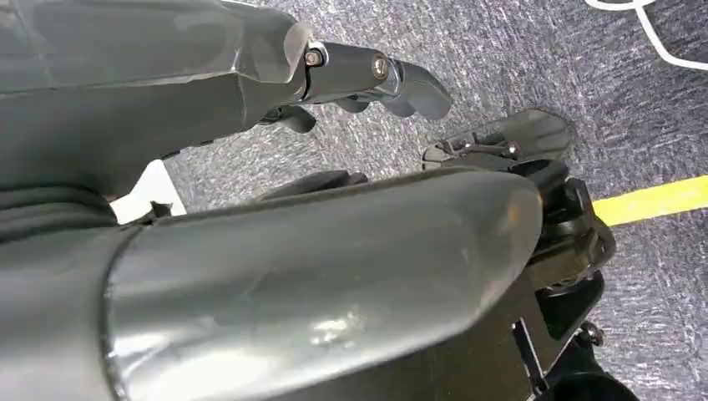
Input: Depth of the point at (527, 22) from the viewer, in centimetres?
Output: The point at (527, 22) sits about 49.7 centimetres away.
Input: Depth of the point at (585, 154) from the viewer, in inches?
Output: That's 20.1 inches.
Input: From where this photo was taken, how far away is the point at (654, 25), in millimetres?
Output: About 431 millimetres.
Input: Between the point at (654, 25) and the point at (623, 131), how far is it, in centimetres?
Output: That's roughly 12.9 centimetres.
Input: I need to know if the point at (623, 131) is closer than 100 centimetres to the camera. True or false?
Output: True
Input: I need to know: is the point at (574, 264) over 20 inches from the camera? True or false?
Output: False
